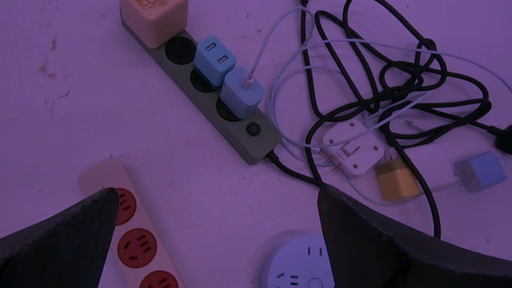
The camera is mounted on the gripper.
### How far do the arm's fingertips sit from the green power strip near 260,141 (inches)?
Something like 9.2 inches.

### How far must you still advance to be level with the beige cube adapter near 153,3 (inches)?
Approximately 9.6 inches.

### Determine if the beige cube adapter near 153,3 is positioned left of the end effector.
yes

